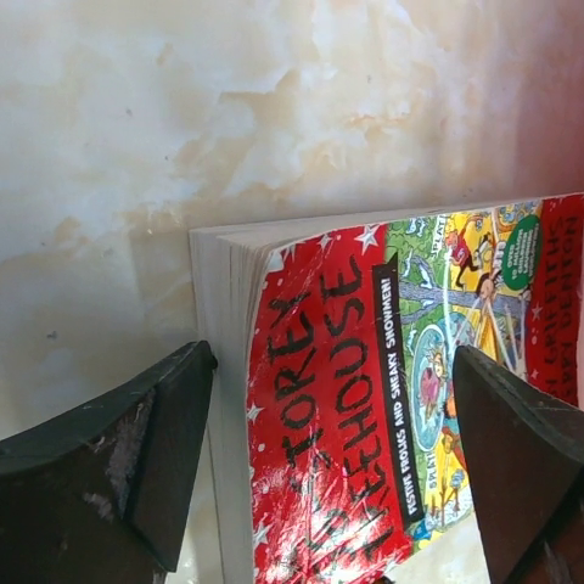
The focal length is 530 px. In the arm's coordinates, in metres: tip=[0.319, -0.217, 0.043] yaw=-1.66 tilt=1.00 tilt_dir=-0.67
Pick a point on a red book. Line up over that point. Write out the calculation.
Red book: at (387, 291)
Where the gripper would land: (329, 360)
Offset right in the picture ~ 0.020 m
Offset up in the picture ~ 0.019 m
Picture right, in the arm's axes = (cos(yaw), sin(yaw)) = (cos(-1.66), sin(-1.66)) = (-0.089, -0.996)
Picture up, in the arm's axes = (-sin(yaw), cos(yaw)) = (0.996, -0.089)
Move = offset right * picture right + offset up * picture up = 0.020 * (-0.089, -0.996) + 0.019 * (0.996, -0.089) = (0.017, -0.022) m
Target = tip + move = (0.319, -0.217) + (0.017, -0.022) = (0.336, -0.239) m
Length of the move = sqrt(0.017**2 + (-0.022)**2) = 0.028 m
Lined up before moving (within 0.02 m)? 0.028 >= 0.02, so no
